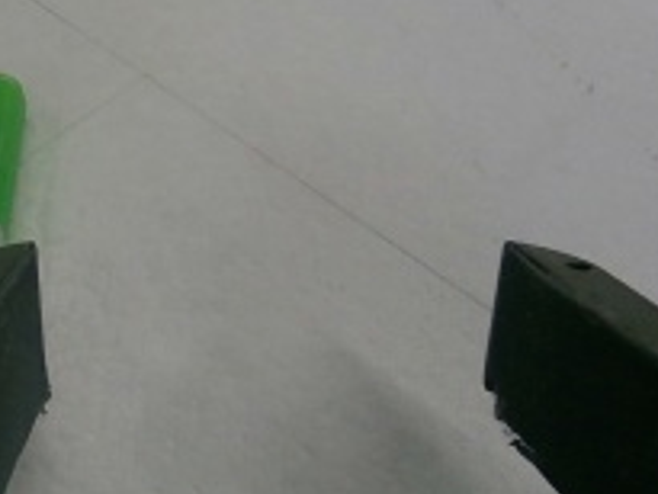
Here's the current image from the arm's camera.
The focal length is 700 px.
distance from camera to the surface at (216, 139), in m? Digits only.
0.160

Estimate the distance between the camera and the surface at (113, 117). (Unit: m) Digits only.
0.160

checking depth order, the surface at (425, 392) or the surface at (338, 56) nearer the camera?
surface at (425, 392)

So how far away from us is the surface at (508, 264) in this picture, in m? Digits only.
0.097

